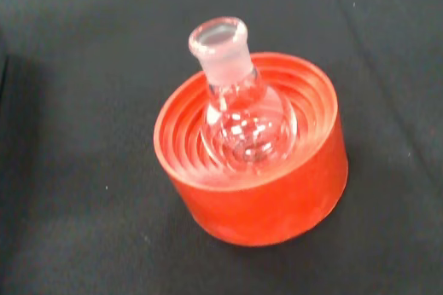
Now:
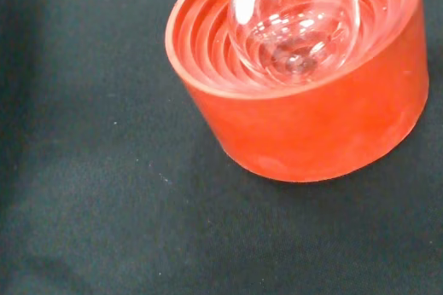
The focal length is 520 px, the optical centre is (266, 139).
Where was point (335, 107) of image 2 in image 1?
[273, 197]
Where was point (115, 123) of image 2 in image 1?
[106, 187]
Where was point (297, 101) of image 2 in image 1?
[246, 193]
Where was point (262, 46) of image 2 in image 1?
[225, 146]
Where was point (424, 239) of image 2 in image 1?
[334, 293]
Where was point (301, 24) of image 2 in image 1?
[254, 133]
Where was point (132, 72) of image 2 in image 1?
[122, 145]
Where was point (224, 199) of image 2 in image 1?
[190, 256]
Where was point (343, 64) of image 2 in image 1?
[284, 161]
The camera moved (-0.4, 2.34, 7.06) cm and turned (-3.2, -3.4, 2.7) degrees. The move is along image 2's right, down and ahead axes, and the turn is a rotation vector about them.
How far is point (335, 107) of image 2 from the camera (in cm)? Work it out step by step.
Match in image 1: (273, 197)
Lens distortion: small
Without the rotation = (273, 197) rotated by (3.2, 3.4, -2.7) degrees = (306, 167)
Shift in y = 167 - 107 = 60 px
Pixels from centre = 167 - 139 = 28 px
Depth = (focal length * move down - pixels from centre * move ahead) / shift = (520 * 2.34 - 28 * 7.06) / 60 = (1216.8 - 197.68) / 60 = 1019.12 / 60 = 17.0 cm
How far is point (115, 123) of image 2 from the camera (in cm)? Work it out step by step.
Match in image 1: (106, 187)
Lens distortion: small
Without the rotation = (106, 187) rotated by (3.2, 3.4, -2.7) degrees = (141, 164)
Shift in y = 164 - 123 = 41 px
Pixels from centre = 164 - 139 = 25 px
Depth = (focal length * move down - pixels from centre * move ahead) / shift = (520 * 2.34 - 25 * 7.06) / 41 = (1216.8 - 176.5) / 41 = 1040.3 / 41 = 25.4 cm
